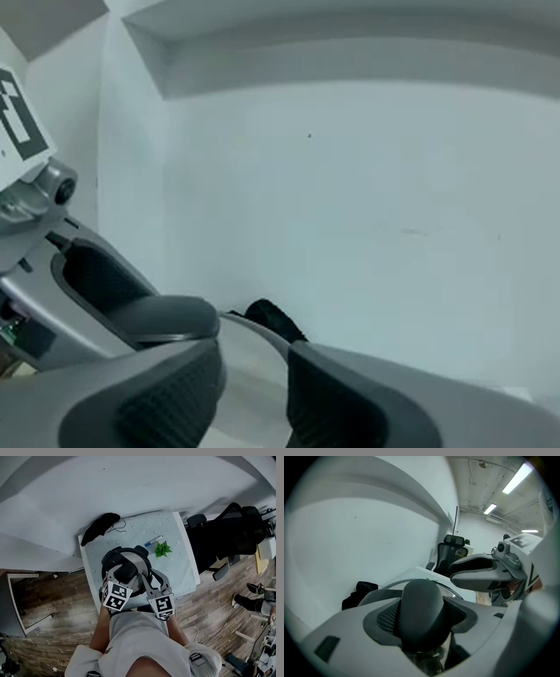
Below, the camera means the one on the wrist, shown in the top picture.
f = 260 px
Prompt: Which is the more faraway one, pixel (321, 385) or pixel (382, 49)?
Response: pixel (382, 49)

Prompt: Tell me the distance from the viewpoint to pixel (96, 154). In millimeters, please.
Response: 431 millimeters

Prompt: Pixel (177, 20) is how far from the camera? In millimeters, please.
Response: 448 millimeters

Prompt: Give the depth of pixel (332, 405) relative to the camera. In millimeters, please.
Response: 80 millimeters

Prompt: What's the camera's distance to pixel (226, 240)? In millimeters, please.
Response: 585 millimeters

